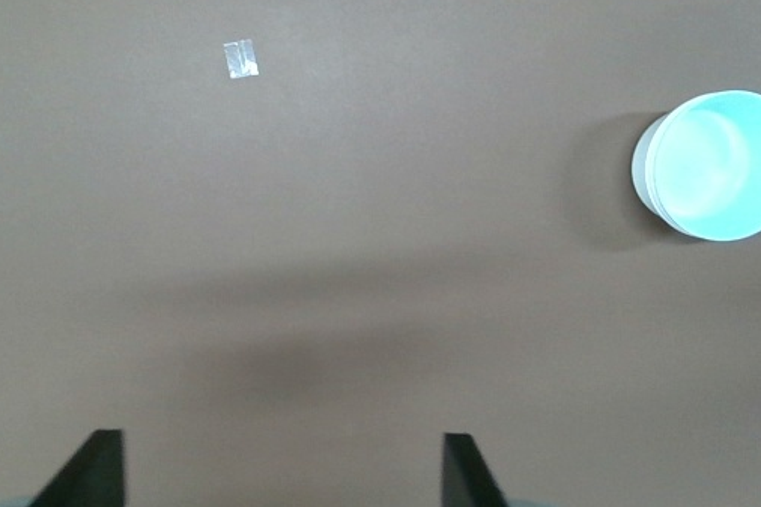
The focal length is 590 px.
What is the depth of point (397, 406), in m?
0.535
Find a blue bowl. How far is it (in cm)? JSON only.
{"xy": [719, 163], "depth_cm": 48.2}
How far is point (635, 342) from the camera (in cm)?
52.7
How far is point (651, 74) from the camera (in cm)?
49.5
